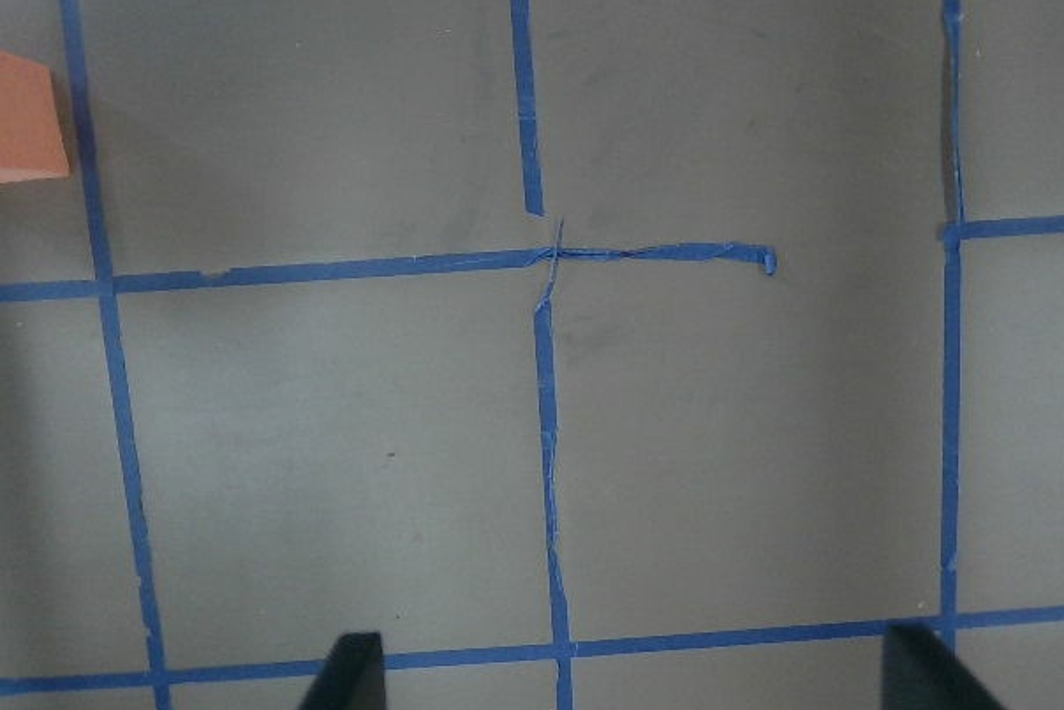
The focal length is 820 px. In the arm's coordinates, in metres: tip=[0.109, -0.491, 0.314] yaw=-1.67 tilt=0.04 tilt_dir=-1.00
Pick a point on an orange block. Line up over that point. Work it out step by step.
Orange block: pixel (32, 155)
Where the gripper would land: (576, 411)
Gap right in the picture ≈ -0.273 m
Gap up in the picture ≈ 0.147 m
Picture right, in the arm's axes = (cos(yaw), sin(yaw)) = (cos(-1.67), sin(-1.67)) = (-0.099, -0.995)
Picture up, in the arm's axes = (-sin(yaw), cos(yaw)) = (0.995, -0.099)
Move = gap right × picture right + gap up × picture up = -0.273 × (-0.099, -0.995) + 0.147 × (0.995, -0.099) = (0.173, 0.257) m
Target = tip + move = (0.109, -0.491) + (0.173, 0.257) = (0.282, -0.234) m
Distance to move = √(0.173² + 0.257²) = 0.310 m
Lined up already (within 0.02 m)? 0.310 ≥ 0.02, so no
